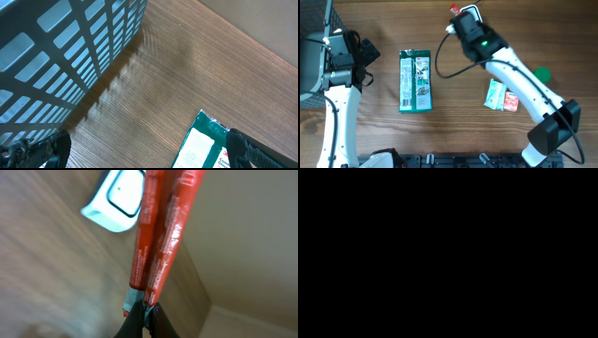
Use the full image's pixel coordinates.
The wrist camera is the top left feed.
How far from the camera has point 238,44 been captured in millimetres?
424

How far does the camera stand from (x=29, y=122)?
158mm

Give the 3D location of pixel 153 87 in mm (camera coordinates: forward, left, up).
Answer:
(351, -8, -7)

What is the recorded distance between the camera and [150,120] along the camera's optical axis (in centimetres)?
32.5

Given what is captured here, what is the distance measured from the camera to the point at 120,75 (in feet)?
1.145

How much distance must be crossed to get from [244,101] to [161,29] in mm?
279

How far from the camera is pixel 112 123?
0.314 m

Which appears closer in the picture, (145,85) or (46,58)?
(46,58)

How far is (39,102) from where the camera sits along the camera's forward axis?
15.0 cm

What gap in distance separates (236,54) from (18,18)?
1.491 feet

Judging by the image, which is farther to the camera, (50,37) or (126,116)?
(126,116)

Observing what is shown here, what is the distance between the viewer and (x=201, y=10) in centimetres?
44.4

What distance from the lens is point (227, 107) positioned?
359 millimetres

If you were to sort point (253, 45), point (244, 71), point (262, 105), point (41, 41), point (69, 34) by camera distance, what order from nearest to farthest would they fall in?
point (41, 41)
point (69, 34)
point (262, 105)
point (244, 71)
point (253, 45)

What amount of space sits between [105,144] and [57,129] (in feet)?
0.301

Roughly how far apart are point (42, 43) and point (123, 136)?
0.244 metres

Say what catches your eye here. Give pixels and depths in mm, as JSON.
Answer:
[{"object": "gray basket", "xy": [55, 55], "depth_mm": 128}]

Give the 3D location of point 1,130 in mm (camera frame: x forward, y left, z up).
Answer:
(125, 124, -38)
